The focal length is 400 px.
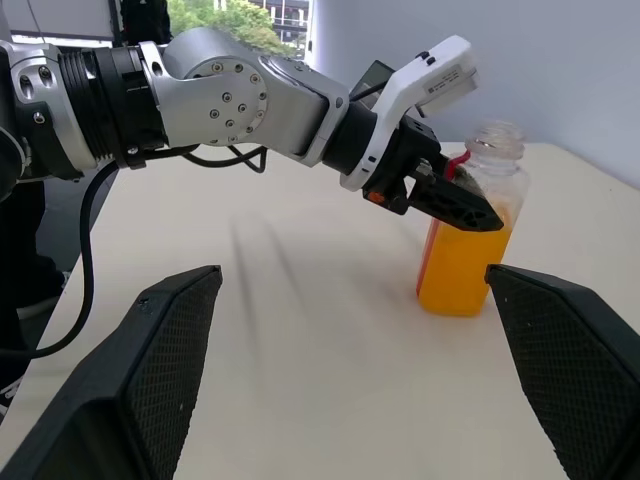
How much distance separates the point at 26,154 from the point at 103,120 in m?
0.04

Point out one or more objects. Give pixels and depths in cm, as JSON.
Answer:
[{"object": "bottle", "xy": [459, 272], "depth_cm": 30.8}, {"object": "table", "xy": [300, 330], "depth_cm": 31.0}]

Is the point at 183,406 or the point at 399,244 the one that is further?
the point at 399,244

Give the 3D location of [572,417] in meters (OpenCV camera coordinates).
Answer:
(0.047, 0.032, 0.070)

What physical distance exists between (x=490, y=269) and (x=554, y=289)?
0.03 meters

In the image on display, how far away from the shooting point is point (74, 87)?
204 millimetres

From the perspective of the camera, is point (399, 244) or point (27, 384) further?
point (399, 244)

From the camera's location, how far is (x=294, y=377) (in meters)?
0.27

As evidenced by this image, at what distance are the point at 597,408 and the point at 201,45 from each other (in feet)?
0.76

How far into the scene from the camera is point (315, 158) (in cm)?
26.8

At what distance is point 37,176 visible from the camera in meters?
0.22

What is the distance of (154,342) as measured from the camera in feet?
0.21

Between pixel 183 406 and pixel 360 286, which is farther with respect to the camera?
pixel 360 286

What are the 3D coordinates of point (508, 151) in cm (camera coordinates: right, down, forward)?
(13.2, -6.1, 26.7)

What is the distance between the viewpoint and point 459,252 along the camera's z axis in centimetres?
29.7

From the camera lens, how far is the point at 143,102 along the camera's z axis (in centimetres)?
21.7

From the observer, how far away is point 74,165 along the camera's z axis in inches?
8.69

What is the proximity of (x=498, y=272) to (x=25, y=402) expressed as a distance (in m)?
0.28
